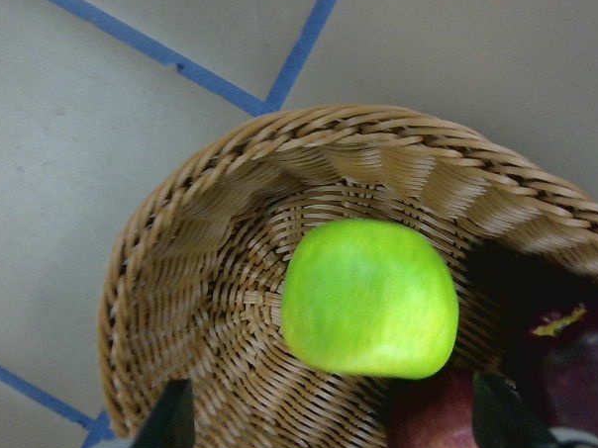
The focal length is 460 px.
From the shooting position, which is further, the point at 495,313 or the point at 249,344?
the point at 249,344

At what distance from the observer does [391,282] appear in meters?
0.192

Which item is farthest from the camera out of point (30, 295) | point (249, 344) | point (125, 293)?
point (30, 295)

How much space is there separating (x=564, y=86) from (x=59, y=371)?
358 mm

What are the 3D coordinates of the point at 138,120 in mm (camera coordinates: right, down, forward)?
(-96, -62, 275)

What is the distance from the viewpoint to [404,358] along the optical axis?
19.7 cm

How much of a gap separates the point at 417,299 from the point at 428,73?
0.135 m

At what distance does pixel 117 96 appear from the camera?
0.274 meters

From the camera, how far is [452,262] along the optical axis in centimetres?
25.5

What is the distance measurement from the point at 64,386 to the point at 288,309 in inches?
7.75

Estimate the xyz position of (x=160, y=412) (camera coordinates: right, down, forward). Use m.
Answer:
(-0.037, 0.051, 0.124)

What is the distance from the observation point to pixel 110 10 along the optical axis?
265mm

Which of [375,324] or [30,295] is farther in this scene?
[30,295]

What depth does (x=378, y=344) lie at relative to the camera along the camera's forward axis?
195mm

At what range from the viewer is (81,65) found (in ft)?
0.893

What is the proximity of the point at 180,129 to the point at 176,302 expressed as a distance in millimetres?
102

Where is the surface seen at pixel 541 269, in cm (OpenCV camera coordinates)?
(12.6, 2.4, 24.0)

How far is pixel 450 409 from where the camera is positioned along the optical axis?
0.735 ft

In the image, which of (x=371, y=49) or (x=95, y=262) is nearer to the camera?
(x=371, y=49)

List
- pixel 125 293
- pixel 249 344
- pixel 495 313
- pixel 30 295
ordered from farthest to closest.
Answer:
pixel 30 295 > pixel 249 344 > pixel 495 313 > pixel 125 293

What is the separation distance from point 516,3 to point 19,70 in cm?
28.9

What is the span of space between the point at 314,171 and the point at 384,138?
0.166ft

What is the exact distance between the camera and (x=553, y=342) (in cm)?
21.2
